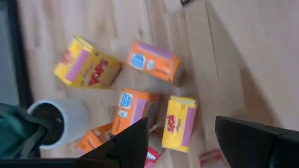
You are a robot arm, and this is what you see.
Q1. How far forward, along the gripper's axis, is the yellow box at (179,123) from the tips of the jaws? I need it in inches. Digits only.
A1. 4.2

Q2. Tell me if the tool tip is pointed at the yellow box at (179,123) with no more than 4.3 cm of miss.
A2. No.

